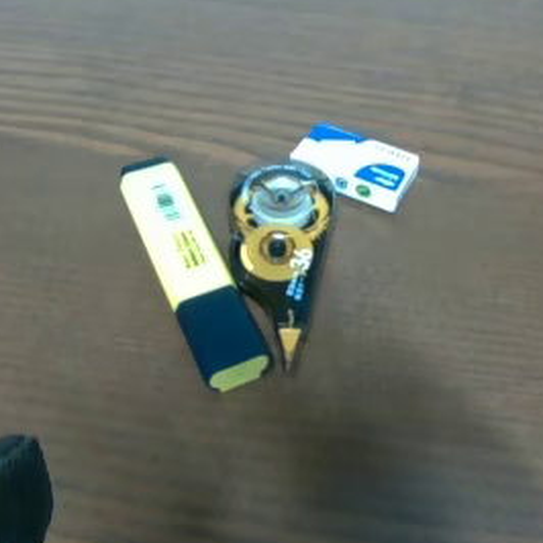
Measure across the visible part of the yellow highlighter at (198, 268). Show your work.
Actual span: about 2.4 cm
Opposite edges: (162, 287), (221, 257)
Span in the image = sqrt((221 - 162)^2 + (287 - 257)^2) = 66 px
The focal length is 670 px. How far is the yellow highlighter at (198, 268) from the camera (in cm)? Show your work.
Depth = focal length * actual span / span in the image = 670 * 2.4 / 66 = 24.4 cm
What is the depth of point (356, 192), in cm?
30.0
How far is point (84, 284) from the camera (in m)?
0.264
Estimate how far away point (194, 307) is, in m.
0.243
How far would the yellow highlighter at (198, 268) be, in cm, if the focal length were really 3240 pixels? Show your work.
Depth = focal length * actual span / span in the image = 3240 * 2.4 / 66 = 117.8 cm
